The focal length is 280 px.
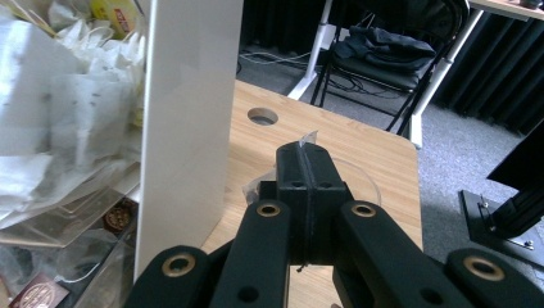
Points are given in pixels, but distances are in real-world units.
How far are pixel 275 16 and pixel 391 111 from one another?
1.102m

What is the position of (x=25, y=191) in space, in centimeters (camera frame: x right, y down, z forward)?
(-8.3, 1.3, 9.3)

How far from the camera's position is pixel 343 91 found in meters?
1.874

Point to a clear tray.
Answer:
[69,225]

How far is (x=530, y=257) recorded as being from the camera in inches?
43.13

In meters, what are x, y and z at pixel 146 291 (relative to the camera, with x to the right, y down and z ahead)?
(-0.023, 0.025, 0.051)

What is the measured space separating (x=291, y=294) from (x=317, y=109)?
329 millimetres

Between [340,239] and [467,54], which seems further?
[467,54]

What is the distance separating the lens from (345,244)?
0.071m

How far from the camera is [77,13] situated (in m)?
0.175

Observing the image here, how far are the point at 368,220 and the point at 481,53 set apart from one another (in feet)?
7.201

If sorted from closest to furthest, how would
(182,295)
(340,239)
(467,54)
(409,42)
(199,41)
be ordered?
(182,295)
(340,239)
(199,41)
(409,42)
(467,54)

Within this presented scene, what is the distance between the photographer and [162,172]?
14.8 cm

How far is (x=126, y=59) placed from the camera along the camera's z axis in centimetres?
13.9

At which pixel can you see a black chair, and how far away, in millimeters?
(374, 76), 1164 millimeters

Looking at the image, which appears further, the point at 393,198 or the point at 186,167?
the point at 393,198

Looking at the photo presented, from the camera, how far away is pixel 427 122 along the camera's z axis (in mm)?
1806

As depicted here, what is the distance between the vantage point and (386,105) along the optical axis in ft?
6.044

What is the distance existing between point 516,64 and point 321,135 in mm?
1984
